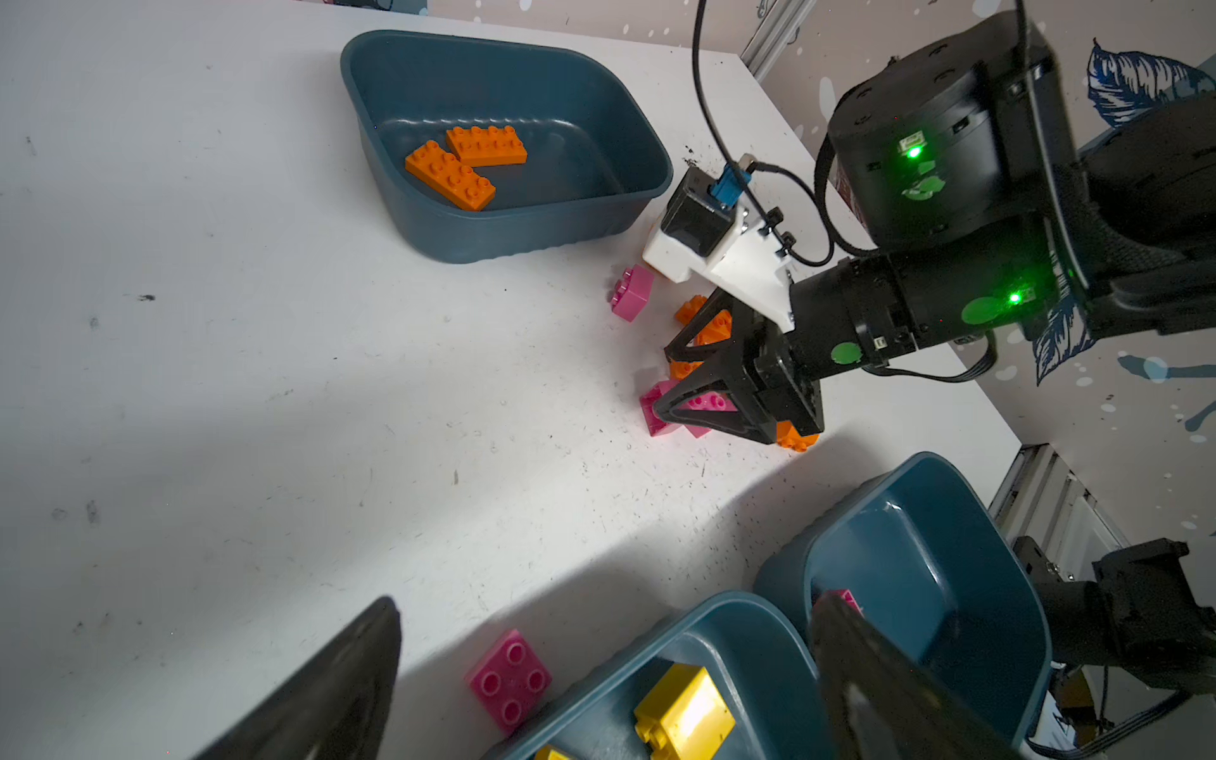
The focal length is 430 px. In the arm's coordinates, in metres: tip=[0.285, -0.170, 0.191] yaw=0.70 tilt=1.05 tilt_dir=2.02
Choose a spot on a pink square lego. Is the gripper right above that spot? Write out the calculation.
Pink square lego: at (510, 681)
Where the gripper would land: (473, 631)
Offset right in the picture: about 0.018 m
Offset up in the picture: about -0.022 m
Picture right, in the arm's axes = (cos(yaw), sin(yaw)) = (cos(0.70), sin(0.70)) = (0.765, 0.644)
Picture up, in the arm's axes = (-sin(yaw), cos(yaw)) = (-0.644, 0.765)
Move = offset right * picture right + offset up * picture up = 0.018 * (0.765, 0.644) + (-0.022) * (-0.644, 0.765) = (0.028, -0.005) m
Goal = tip + move = (0.285, -0.170) + (0.028, -0.005) = (0.313, -0.175) m
Length of the move = sqrt(0.028^2 + (-0.005)^2) = 0.028 m
Lined up (within 0.02 m)? 0.028 >= 0.02, so no
